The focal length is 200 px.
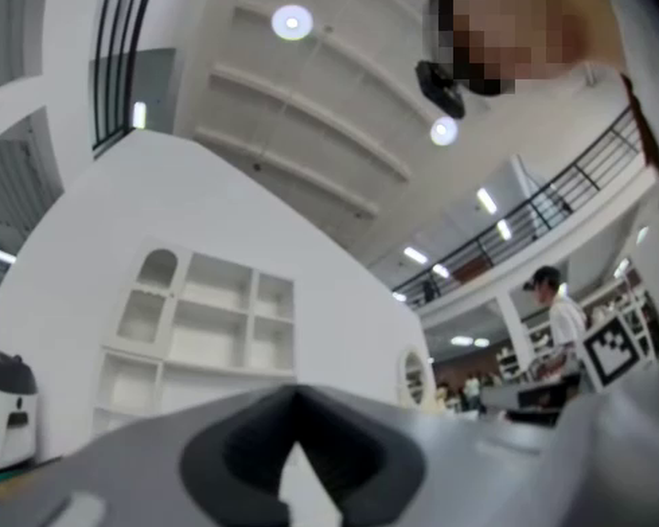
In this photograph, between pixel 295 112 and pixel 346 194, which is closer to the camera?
pixel 295 112

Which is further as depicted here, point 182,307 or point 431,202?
point 431,202

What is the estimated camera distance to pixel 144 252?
2.649 ft

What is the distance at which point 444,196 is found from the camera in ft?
17.962

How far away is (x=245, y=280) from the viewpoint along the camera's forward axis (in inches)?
50.20

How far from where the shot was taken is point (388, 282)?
7.995m

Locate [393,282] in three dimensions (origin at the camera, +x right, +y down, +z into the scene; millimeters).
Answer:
(2546, 745, 8022)

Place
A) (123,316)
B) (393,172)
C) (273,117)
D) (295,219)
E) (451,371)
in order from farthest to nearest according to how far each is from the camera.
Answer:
1. (451,371)
2. (393,172)
3. (273,117)
4. (295,219)
5. (123,316)

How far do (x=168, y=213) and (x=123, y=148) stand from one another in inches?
45.30

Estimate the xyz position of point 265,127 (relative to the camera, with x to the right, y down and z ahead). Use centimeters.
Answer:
(-140.8, -333.4, 428.6)

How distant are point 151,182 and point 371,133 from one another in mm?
5159

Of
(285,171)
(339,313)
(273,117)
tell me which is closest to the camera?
(339,313)

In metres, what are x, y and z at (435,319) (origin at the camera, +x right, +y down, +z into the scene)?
(2.530, 1.264, 4.544)

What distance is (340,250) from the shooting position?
234.4cm

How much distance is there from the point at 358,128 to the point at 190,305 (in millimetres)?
5522

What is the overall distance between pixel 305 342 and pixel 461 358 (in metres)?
7.632

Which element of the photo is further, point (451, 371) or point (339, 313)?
point (451, 371)

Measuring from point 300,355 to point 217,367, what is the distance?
0.634 m

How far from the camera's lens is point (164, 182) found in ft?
4.504

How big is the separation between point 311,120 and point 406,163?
2.834 m

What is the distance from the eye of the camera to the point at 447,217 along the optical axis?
19.658 feet

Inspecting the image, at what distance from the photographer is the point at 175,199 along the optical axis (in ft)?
4.413

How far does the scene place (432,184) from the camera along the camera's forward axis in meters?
5.626
